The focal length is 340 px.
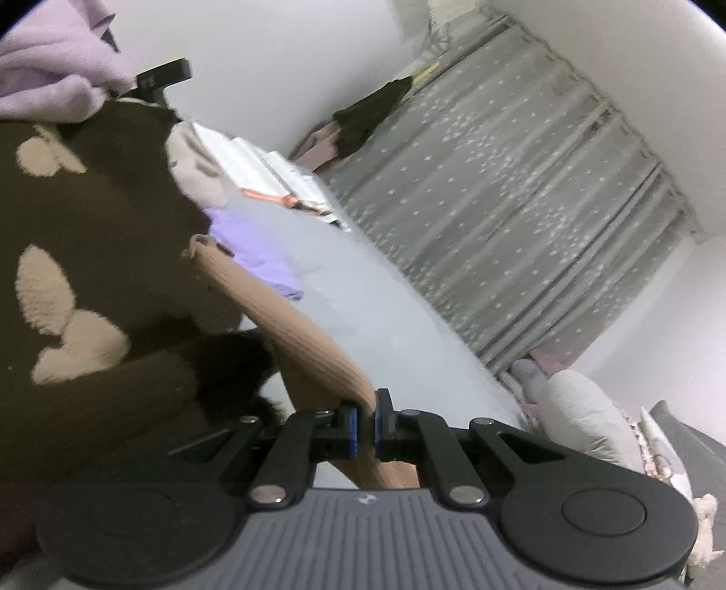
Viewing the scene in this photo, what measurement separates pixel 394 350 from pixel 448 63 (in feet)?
8.26

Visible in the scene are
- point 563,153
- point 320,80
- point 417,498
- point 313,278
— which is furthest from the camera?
point 563,153

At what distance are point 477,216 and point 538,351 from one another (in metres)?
1.08

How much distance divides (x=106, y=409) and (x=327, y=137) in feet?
7.40

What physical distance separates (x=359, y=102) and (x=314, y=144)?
42.5 cm

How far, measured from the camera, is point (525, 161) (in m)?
2.04

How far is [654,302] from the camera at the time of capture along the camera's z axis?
2.00 meters

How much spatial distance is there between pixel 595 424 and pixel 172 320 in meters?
1.02

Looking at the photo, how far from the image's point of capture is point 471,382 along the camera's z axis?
0.90m

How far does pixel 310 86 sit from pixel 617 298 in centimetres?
261.2

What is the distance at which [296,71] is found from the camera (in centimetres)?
146.7

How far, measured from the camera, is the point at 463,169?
2150 mm

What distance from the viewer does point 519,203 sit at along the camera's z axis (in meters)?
2.09

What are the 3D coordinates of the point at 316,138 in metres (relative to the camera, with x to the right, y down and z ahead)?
(-0.342, -1.218, 2.062)

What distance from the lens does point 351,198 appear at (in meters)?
2.32

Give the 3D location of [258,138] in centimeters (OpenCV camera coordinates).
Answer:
(-64.7, -107.4, 176.4)

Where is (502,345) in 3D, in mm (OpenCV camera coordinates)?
(969, 202, 2272)

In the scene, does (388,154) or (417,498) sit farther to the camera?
(388,154)

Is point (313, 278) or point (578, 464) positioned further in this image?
point (313, 278)

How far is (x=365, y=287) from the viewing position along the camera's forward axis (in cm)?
77.0

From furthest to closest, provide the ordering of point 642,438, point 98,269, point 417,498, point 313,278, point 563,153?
point 563,153
point 642,438
point 313,278
point 98,269
point 417,498

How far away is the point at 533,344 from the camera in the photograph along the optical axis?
224.9cm

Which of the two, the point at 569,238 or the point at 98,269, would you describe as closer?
the point at 98,269
